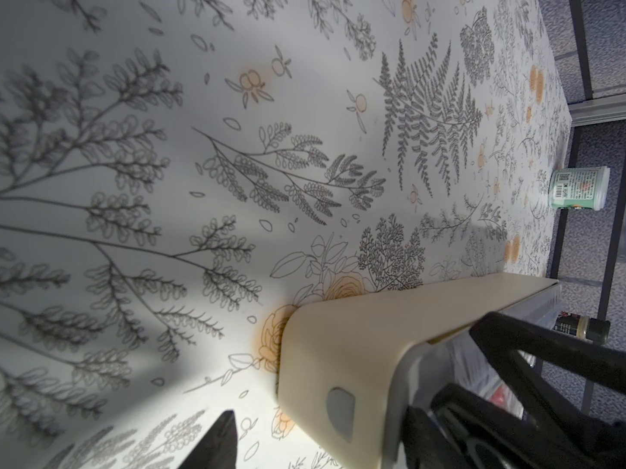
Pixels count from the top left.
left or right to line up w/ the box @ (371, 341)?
right
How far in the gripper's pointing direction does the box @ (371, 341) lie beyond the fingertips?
1.5 cm
